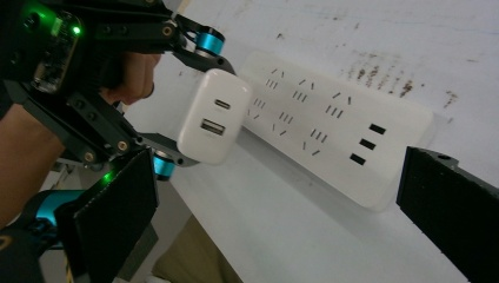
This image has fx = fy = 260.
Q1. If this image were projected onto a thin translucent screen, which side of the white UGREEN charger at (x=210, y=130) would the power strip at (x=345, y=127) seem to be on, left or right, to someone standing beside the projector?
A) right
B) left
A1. A) right

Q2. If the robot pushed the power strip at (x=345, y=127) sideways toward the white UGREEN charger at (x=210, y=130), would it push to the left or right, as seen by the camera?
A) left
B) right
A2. A) left

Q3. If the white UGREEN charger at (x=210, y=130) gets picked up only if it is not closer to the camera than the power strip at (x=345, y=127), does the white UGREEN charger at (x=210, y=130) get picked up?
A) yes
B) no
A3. B) no

